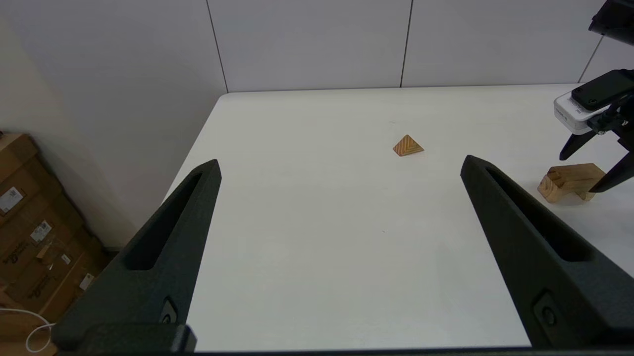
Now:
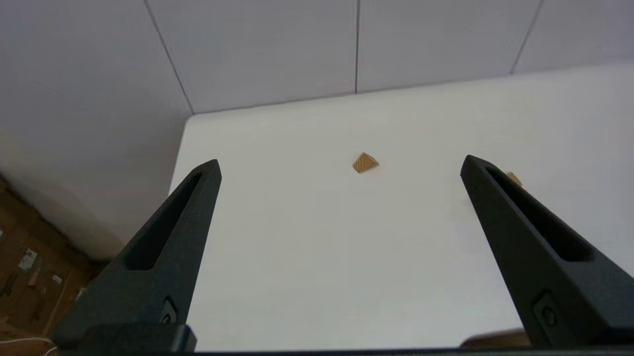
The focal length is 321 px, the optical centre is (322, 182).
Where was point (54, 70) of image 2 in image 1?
[101, 29]
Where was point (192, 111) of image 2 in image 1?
[227, 90]
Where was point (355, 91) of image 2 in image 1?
[400, 85]
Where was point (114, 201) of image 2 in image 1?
[136, 182]
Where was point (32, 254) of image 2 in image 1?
[47, 227]
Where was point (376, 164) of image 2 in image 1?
[420, 149]
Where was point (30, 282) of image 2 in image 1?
[39, 254]
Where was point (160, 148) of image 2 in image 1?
[189, 127]
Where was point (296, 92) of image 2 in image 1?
[337, 79]
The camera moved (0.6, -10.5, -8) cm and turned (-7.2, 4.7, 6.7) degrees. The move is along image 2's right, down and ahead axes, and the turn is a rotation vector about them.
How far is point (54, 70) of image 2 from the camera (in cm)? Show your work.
Same point in image 1: (101, 29)
Lens distortion: small
Without the rotation = (101, 29) rotated by (7.2, -4.7, -6.7) degrees = (20, -4)
Parallax in y = -4 - 70 = -74 px
Pixels from centre = -4 - 182 = -186 px
Depth = (focal length * move down - pixels from centre * move ahead) / parallax = (321 * (-10.5) - (-186) * (-8)) / (-74) = (-3370.5 - 1488) / (-74) = -4858.5 / (-74) = 65.7 cm
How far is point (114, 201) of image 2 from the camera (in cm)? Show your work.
Same point in image 1: (136, 182)
Lens distortion: small
Without the rotation = (136, 182) rotated by (7.2, -4.7, -6.7) degrees = (97, 165)
Parallax in y = 165 - 201 = -36 px
Pixels from centre = 165 - 182 = -17 px
Depth = (focal length * move down - pixels from centre * move ahead) / parallax = (321 * (-10.5) - (-17) * (-8)) / (-36) = (-3370.5 - 136) / (-36) = -3506.5 / (-36) = 97.4 cm
